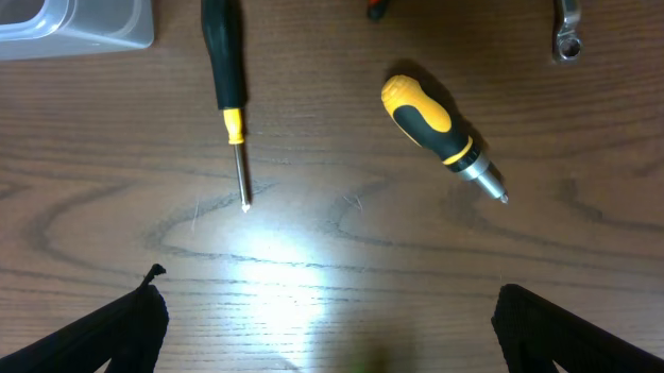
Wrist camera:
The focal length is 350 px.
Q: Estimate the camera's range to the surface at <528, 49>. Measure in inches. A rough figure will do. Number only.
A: 9
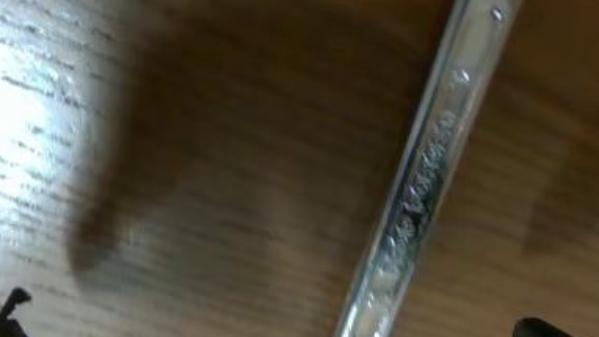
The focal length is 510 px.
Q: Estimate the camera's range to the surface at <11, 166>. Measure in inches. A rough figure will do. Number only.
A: 4
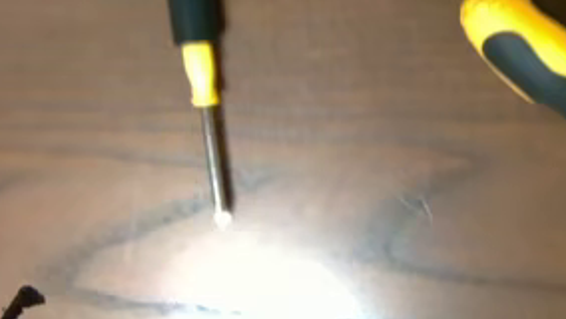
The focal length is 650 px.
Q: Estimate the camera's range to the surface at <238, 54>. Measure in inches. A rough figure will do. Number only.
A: 10
